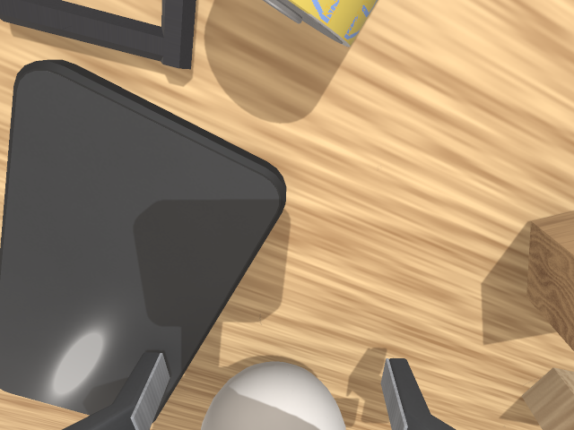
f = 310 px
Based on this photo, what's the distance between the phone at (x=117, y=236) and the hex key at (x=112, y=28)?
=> about 5.8 centimeters
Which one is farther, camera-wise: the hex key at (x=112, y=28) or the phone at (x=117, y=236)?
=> the phone
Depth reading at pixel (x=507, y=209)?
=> about 10.0 centimeters
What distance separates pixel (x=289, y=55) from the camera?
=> about 8.0 centimeters
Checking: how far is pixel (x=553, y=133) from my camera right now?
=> about 8.8 centimeters
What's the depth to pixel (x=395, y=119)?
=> about 8.7 centimeters
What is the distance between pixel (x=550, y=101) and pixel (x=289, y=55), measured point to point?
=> about 7.0 centimeters
